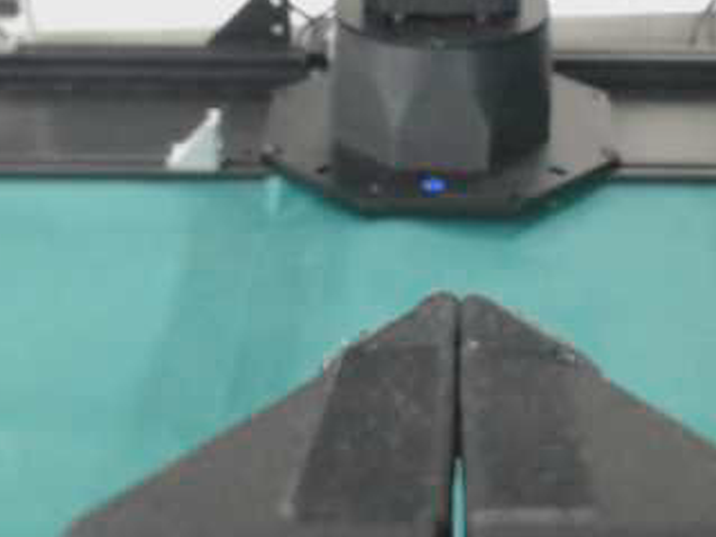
Prompt: What's the range from the camera to the surface at (x=180, y=156), in mm?
Response: 832 mm

Prompt: Which has the larger depth value, the surface at (x=167, y=37) or the surface at (x=90, y=243)?
Response: The surface at (x=167, y=37)

Prompt: Does the surface at (x=59, y=508) lie farther from the camera than the surface at (x=360, y=14)? True or false?
Response: False

